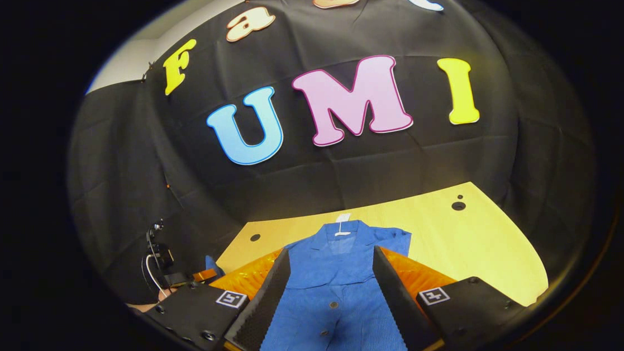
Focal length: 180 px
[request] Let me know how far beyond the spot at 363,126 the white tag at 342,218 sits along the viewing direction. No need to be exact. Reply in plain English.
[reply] The gap is 114 millimeters.
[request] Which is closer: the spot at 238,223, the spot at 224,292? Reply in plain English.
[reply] The nearer one is the spot at 224,292.
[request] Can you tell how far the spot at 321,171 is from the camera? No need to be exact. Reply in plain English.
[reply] Looks like 680 millimeters.
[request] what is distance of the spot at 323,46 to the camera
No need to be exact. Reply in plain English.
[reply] Roughly 452 millimeters.
